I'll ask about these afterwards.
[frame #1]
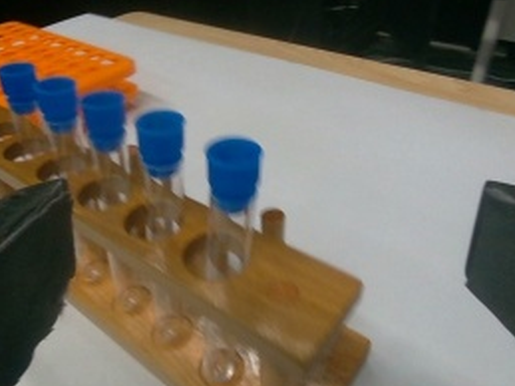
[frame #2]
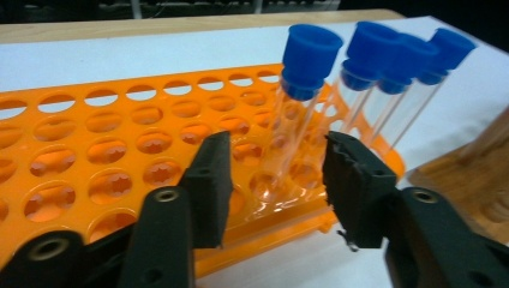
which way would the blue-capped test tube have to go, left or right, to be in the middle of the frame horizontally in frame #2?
Left
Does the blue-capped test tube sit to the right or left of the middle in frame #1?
Left
